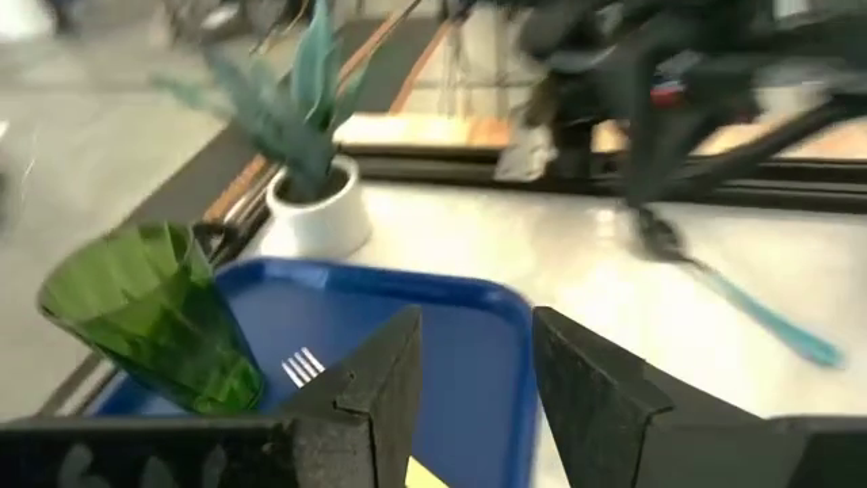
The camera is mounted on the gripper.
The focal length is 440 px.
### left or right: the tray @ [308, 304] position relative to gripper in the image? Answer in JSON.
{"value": "left"}

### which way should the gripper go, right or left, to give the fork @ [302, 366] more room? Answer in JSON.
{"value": "right"}

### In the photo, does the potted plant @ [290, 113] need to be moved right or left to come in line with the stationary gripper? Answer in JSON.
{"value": "right"}

